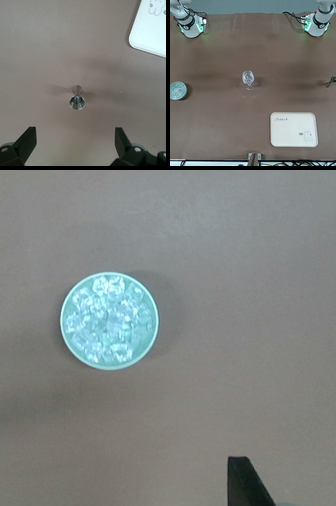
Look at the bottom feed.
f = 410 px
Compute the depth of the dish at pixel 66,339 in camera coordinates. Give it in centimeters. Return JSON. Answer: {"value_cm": 56}
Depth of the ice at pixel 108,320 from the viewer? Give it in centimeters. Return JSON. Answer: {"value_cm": 57}
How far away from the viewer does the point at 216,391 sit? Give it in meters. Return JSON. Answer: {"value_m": 0.64}
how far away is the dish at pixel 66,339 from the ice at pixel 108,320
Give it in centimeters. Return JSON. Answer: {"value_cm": 6}
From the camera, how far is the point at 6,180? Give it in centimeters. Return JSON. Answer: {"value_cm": 55}
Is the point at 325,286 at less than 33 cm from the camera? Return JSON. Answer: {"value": false}
